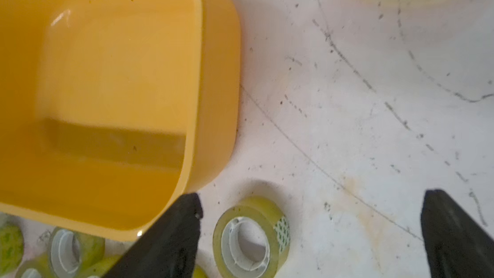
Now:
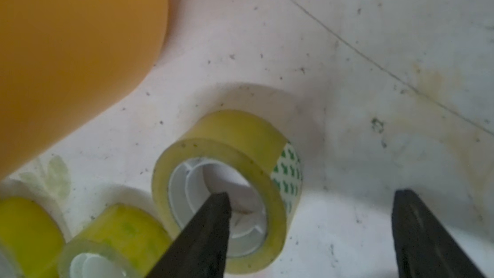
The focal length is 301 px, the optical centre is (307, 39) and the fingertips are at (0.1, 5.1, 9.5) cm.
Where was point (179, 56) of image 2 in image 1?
[235, 164]
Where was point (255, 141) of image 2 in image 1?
[268, 208]
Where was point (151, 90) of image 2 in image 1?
[216, 183]
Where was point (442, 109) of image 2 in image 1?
[355, 198]
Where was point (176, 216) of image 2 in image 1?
[226, 264]
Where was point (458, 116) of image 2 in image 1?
[362, 202]
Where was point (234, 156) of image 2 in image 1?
[257, 215]
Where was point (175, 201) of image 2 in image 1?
[225, 253]
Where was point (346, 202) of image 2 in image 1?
[312, 255]
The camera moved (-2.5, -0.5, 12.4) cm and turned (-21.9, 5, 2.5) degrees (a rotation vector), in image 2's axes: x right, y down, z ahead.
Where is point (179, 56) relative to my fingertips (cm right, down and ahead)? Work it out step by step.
In image 1: (235, 164)
Lens distortion: small
Without the rotation = (235, 164) rotated by (21.9, -5, -2.5) degrees = (216, 47)
Disparity in x = 216 - 179 = 37 px
Pixels from centre = 216 - 307 = -91 px
Depth = (focal length * move right - pixels from centre * move ahead) / disparity = (301 * (-2.5) - (-91) * 12.4) / 37 = (-752.5 - (-1128.4)) / 37 = 375.9 / 37 = 10.2 cm
Right of the camera = (x - centre x) * depth / focal length = (179 - 307) * 10.2 / 301 = -4.3 cm
Down from the camera = (y - centre y) * depth / focal length = (56 - 39) * 10.2 / 301 = 0.6 cm
Offset = (right, down, depth) - fingertips = (-4.3, 0.6, 10.2) - (0.1, 5.1, 9.5) = (-4.4, -4.5, 0.7) cm
Would the fingertips close on that exact spot? no
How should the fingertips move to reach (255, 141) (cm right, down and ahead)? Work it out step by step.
In image 1: (268, 208)
Lens distortion: small, but non-square pixels can throw off triangulation
Depth by eye ~ 9.6 cm
Right of the camera ~ -1.7 cm
Down from the camera ~ 3.0 cm
Offset = (right, down, depth) - fingertips = (-1.7, 3.0, 9.6) - (0.1, 5.1, 9.5) = (-1.8, -2.1, 0.1) cm
Would the fingertips close on that exact spot? maybe
